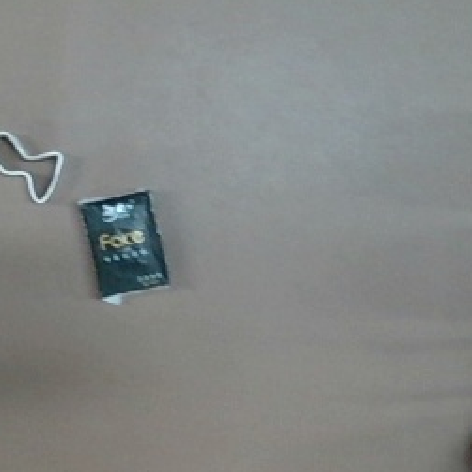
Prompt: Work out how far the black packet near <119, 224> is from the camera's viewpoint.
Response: The black packet near <119, 224> is at a depth of 53.2 centimeters.

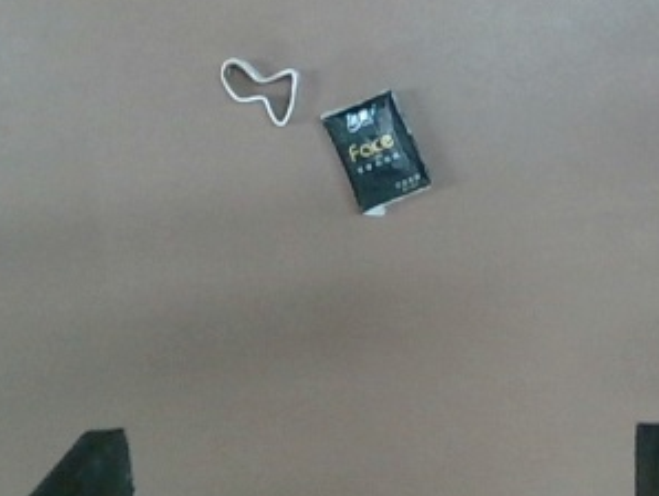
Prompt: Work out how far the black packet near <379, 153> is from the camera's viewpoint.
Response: The black packet near <379, 153> is at a depth of 59.6 centimeters.

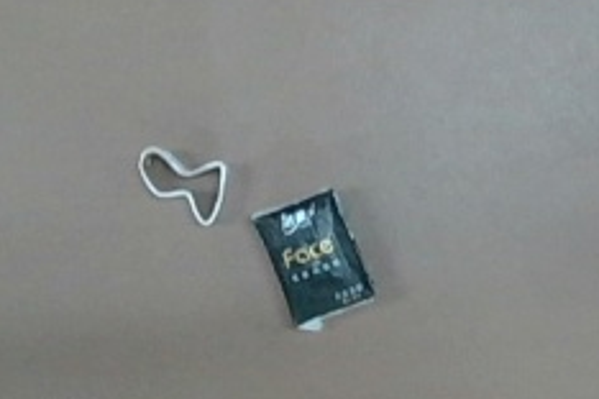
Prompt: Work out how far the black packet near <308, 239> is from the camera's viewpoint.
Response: The black packet near <308, 239> is at a depth of 60.8 centimeters.

